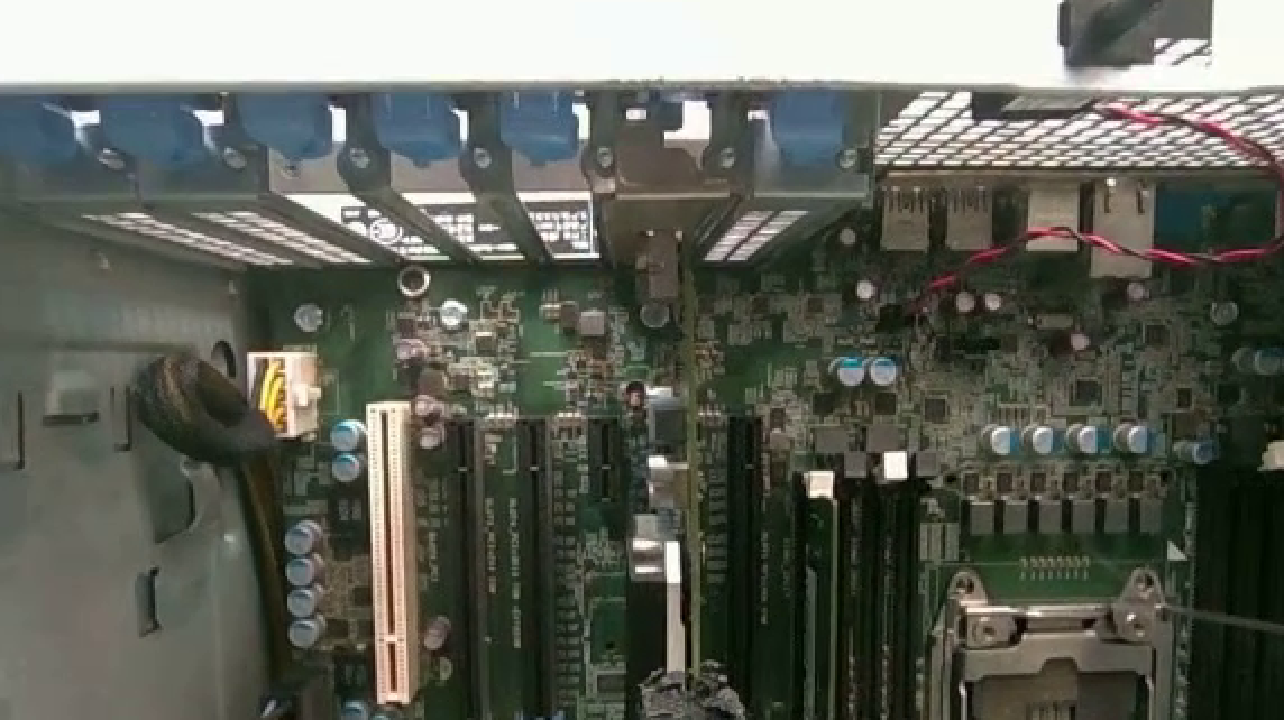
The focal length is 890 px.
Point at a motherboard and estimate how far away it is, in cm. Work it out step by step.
Position in the image: (919, 490)
Opposite edges: (284, 473), (1198, 534)
Apparent size = √((1198 − 284)² + (534 − 473)²) = 916 px
Physical size ≈ 27.6 cm
Distance = focal length × physical size ÷ apparent size = 890 × 27.6 ÷ 916 = 26.8 cm
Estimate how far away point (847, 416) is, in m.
0.26
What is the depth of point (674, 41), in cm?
10.6
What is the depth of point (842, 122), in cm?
13.7
